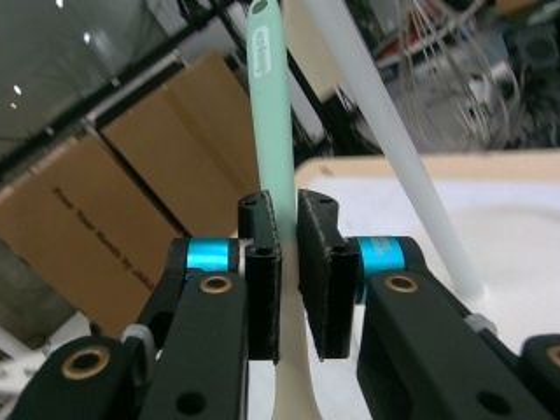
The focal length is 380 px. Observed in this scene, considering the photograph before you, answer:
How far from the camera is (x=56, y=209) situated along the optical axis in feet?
5.642

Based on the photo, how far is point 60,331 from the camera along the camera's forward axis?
2419 mm

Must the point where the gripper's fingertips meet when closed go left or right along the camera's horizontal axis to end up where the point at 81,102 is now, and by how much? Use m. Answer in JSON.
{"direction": "left", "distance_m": 0.604}

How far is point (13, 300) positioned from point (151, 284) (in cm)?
115.5

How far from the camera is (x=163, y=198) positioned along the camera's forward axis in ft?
6.485

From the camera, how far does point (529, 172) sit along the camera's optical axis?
42.4cm

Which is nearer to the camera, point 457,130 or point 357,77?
point 357,77

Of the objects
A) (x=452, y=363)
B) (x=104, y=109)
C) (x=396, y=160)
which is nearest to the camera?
(x=452, y=363)

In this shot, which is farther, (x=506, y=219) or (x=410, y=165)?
(x=506, y=219)

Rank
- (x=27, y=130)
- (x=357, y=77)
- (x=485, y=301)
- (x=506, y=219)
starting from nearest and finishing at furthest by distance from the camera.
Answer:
(x=357, y=77) → (x=485, y=301) → (x=506, y=219) → (x=27, y=130)

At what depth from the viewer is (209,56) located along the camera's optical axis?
205.2 centimetres

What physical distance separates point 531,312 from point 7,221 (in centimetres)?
194.5

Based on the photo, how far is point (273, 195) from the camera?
0.101 metres

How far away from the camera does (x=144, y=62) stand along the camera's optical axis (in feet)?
3.877

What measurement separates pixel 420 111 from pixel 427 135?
0.291m

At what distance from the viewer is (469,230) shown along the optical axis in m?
0.378

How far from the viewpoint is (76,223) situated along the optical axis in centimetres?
177.1

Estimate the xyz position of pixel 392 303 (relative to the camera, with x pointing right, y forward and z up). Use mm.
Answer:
(17, 61, -15)

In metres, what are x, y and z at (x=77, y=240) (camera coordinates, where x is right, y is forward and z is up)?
(-0.994, 1.781, -0.151)

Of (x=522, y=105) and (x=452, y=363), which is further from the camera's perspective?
(x=522, y=105)

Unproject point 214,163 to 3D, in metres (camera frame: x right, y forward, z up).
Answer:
(-0.369, 2.096, 0.259)

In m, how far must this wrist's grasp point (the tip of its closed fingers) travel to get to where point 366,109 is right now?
0.155

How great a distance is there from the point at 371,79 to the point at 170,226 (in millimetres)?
1918

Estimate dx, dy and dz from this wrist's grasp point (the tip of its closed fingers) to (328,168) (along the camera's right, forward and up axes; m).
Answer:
(0.088, 0.600, 0.082)

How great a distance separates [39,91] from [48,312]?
1499 mm

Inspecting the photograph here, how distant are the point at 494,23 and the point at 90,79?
8.801ft

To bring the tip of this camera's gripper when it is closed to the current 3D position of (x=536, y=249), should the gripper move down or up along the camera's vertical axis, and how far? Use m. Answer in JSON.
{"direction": "down", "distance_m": 0.025}
